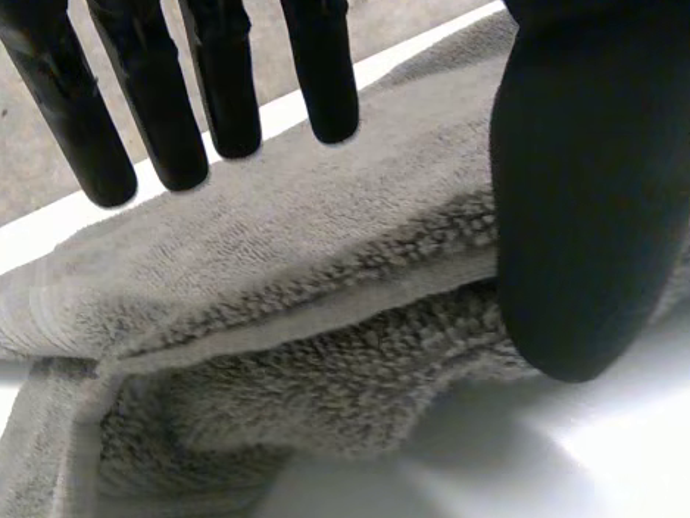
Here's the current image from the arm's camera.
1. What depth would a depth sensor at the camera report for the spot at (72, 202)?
I'd say 0.579 m.
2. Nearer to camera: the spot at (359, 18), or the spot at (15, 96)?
That's the spot at (15, 96).
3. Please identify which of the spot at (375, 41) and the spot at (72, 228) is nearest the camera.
The spot at (72, 228) is closest.
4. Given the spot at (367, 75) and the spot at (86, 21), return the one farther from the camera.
The spot at (367, 75) sits farther back.
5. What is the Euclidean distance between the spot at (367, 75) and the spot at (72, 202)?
~0.349 m
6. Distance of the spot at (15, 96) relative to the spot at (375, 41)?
roughly 0.421 m
